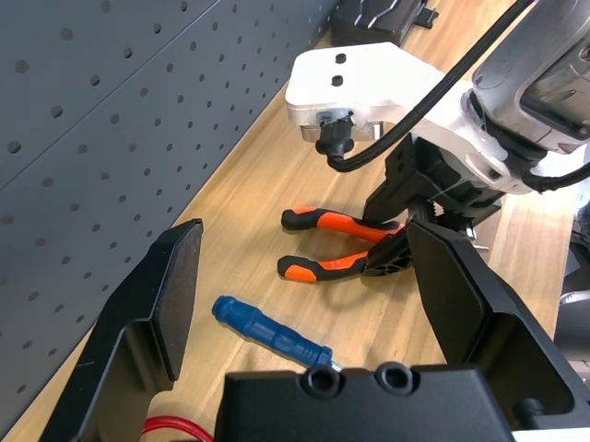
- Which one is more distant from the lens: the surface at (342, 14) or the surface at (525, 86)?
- The surface at (342, 14) is more distant.
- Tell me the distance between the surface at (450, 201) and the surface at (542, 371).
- Just about 16.8 cm.
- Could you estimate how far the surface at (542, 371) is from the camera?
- Roughly 7.2 cm.
